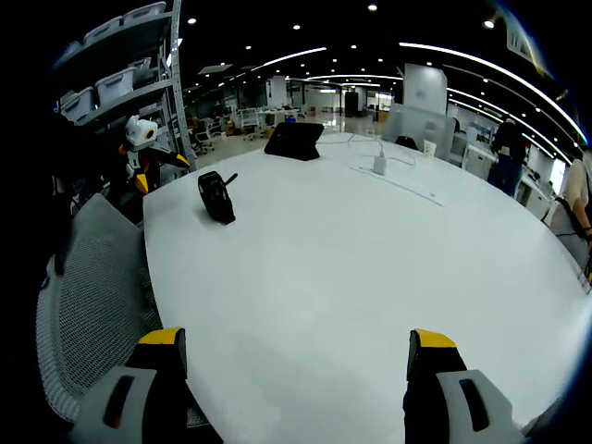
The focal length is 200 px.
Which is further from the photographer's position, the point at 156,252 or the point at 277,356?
the point at 156,252

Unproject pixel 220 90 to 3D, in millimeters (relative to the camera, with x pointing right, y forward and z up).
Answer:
(-2396, 4446, 4443)

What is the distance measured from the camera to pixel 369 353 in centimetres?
16.5

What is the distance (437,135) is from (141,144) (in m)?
1.33

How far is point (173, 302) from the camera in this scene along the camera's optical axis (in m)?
0.22

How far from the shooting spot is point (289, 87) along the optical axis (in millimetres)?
4701

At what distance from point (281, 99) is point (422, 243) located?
240.10 inches

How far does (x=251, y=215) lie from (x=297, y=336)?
24.5 cm

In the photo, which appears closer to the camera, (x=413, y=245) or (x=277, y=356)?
(x=277, y=356)

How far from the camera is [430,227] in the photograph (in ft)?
1.04

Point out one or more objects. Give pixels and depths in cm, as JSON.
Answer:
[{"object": "tape measure", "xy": [215, 195], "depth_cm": 33.8}]

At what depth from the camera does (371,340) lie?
0.577 feet

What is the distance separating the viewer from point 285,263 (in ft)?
0.88

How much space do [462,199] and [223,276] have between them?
1.987 feet

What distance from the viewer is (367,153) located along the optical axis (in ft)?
2.16

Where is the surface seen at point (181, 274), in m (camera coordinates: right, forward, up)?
(-0.179, 0.257, -0.060)

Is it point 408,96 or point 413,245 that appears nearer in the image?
point 413,245

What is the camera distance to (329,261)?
0.27 metres
